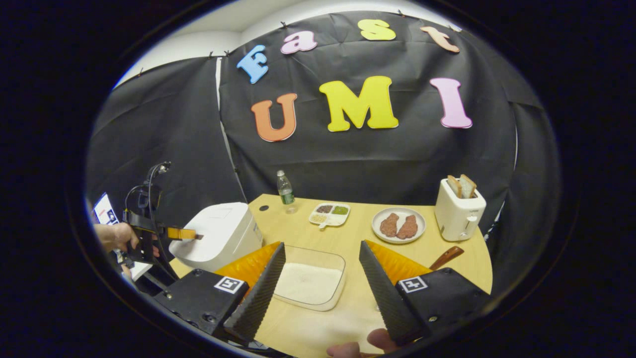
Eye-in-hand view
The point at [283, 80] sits 74.0 centimetres from the camera.
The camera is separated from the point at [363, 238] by 48.9 centimetres.
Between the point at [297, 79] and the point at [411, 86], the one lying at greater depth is the point at [297, 79].
